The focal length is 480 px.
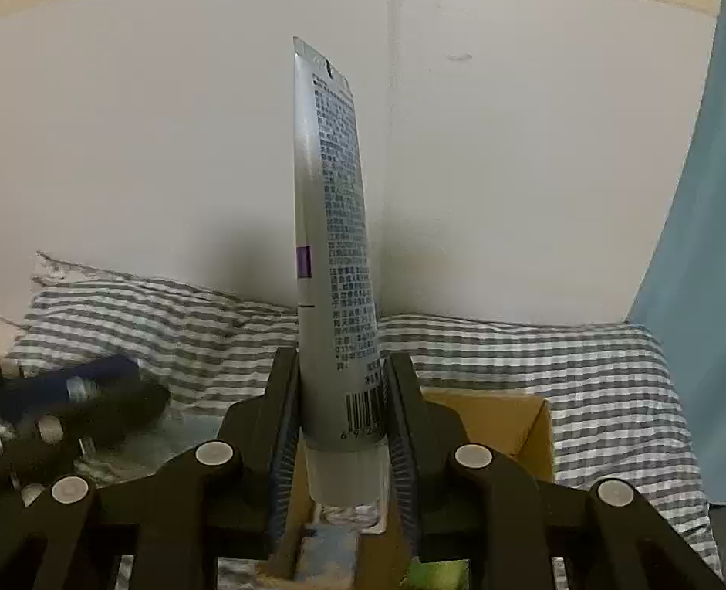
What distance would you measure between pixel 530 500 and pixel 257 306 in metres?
0.572

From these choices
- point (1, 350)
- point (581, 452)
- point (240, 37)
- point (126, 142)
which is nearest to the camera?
point (240, 37)

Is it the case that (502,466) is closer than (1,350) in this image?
Yes

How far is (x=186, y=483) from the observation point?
0.238 ft

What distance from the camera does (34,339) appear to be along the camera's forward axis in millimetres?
530

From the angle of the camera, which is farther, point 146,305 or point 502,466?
point 146,305

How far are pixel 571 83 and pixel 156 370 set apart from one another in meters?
0.558

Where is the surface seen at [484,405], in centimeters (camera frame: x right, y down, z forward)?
(10.8, 10.0, 41.0)

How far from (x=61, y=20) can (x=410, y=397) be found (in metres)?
0.564

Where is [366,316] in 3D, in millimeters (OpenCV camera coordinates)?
(1, 5, 118)

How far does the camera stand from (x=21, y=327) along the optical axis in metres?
0.568

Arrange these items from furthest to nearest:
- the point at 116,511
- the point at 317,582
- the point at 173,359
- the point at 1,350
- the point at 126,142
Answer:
the point at 1,350
the point at 173,359
the point at 126,142
the point at 317,582
the point at 116,511

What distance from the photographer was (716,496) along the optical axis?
0.914 meters

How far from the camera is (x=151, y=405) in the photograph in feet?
0.539

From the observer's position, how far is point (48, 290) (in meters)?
0.595

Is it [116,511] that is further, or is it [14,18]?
[14,18]

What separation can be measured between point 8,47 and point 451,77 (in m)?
0.547

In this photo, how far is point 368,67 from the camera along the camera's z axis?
41.1 cm

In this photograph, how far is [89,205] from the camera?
56.8 centimetres

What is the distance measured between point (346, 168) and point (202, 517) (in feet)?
0.294

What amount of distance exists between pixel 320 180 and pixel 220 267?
524 mm

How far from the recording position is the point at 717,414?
751 millimetres

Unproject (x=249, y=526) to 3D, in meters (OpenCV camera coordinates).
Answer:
(-0.018, 0.039, 0.071)
